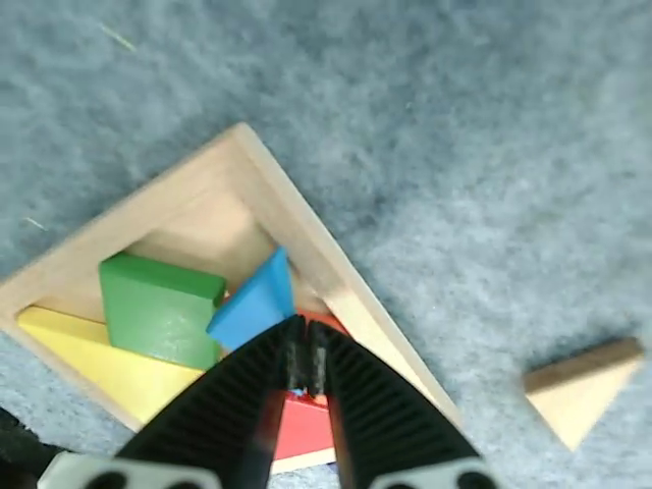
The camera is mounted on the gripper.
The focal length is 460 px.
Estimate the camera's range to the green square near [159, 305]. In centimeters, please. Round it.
The camera is 14 centimeters from the green square near [159, 305].
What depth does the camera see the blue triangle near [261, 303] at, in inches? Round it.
The camera is 5 inches from the blue triangle near [261, 303].
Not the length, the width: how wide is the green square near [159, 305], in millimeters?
Around 33 millimeters across.
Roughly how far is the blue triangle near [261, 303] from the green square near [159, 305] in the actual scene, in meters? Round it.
Approximately 0.03 meters.
